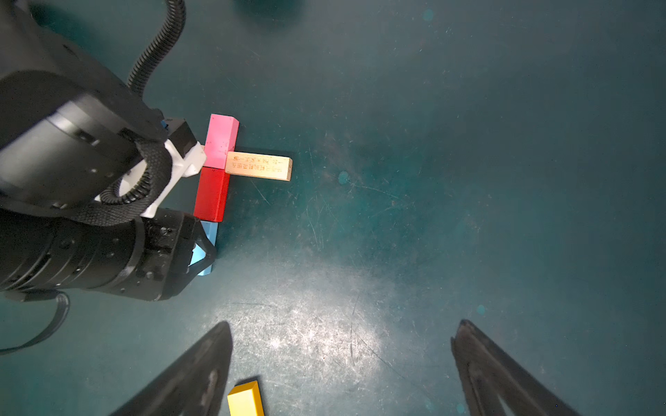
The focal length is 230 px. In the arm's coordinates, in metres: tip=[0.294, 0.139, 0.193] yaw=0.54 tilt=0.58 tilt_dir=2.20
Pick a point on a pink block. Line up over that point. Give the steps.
Pink block: at (220, 140)
Going straight down, the gripper lands at: (346, 270)
Gap right in the picture: about -0.153 m
Gap up in the picture: about 0.144 m
Picture right, in the arm's axes = (cos(yaw), sin(yaw)) = (cos(0.54), sin(0.54)) = (0.858, 0.514)
Picture up, in the arm's axes = (-sin(yaw), cos(yaw)) = (-0.514, 0.858)
Move = gap right * picture right + gap up * picture up = -0.153 * (0.858, 0.514) + 0.144 * (-0.514, 0.858) = (-0.205, 0.045) m
New position = tip + move = (0.294, 0.139) + (-0.205, 0.045) = (0.089, 0.184) m
Distance to move = sqrt((-0.205)^2 + 0.045^2) = 0.210 m
Lined up to begin with (within 0.02 m)? 0.210 >= 0.02, so no
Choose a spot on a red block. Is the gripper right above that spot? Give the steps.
Red block: at (212, 194)
Going straight down, the gripper lands at: (346, 270)
Gap right in the picture: about -0.162 m
Gap up in the picture: about 0.083 m
Picture right, in the arm's axes = (cos(yaw), sin(yaw)) = (cos(0.54), sin(0.54)) = (0.858, 0.514)
Picture up, in the arm's axes = (-sin(yaw), cos(yaw)) = (-0.514, 0.858)
Move = gap right * picture right + gap up * picture up = -0.162 * (0.858, 0.514) + 0.083 * (-0.514, 0.858) = (-0.182, -0.012) m
New position = tip + move = (0.294, 0.139) + (-0.182, -0.012) = (0.112, 0.127) m
Distance to move = sqrt((-0.182)^2 + (-0.012)^2) = 0.182 m
Lined up (within 0.02 m)? 0.182 >= 0.02, so no
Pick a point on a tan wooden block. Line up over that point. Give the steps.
Tan wooden block: at (259, 165)
Going straight down, the gripper lands at: (346, 270)
Gap right in the picture: about -0.103 m
Gap up in the picture: about 0.116 m
Picture right, in the arm's axes = (cos(yaw), sin(yaw)) = (cos(0.54), sin(0.54)) = (0.858, 0.514)
Picture up, in the arm's axes = (-sin(yaw), cos(yaw)) = (-0.514, 0.858)
Move = gap right * picture right + gap up * picture up = -0.103 * (0.858, 0.514) + 0.116 * (-0.514, 0.858) = (-0.148, 0.047) m
New position = tip + move = (0.294, 0.139) + (-0.148, 0.047) = (0.146, 0.186) m
Distance to move = sqrt((-0.148)^2 + 0.047^2) = 0.155 m
Lined up to begin with (within 0.02 m)? 0.155 >= 0.02, so no
